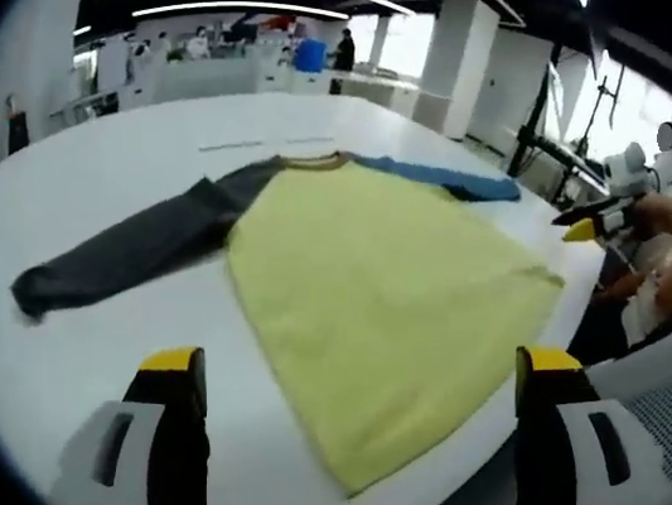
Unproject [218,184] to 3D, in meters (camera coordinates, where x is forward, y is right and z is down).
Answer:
(0.337, -0.163, -0.090)

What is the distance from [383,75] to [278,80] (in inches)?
102.89

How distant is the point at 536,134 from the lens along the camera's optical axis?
0.63 metres

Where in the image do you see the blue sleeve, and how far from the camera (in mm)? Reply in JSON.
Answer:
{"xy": [444, 177], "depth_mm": 473}

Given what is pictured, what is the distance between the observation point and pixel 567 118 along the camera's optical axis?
255.3 cm

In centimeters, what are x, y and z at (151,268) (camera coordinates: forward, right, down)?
(22.1, -18.4, 1.8)

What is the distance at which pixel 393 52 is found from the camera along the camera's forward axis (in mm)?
4248

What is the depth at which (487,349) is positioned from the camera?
204mm

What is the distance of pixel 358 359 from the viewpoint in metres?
0.19

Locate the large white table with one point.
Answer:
(96, 181)

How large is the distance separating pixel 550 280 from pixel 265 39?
607.9cm

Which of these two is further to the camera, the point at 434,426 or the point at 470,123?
the point at 470,123

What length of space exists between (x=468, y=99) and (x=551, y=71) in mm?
3893

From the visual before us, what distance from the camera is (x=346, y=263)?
268 mm

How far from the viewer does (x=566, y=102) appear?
8.107ft

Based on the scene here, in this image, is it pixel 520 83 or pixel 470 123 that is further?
pixel 470 123

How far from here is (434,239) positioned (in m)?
0.32

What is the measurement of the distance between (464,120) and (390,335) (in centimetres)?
471.1

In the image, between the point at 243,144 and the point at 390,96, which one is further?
the point at 390,96
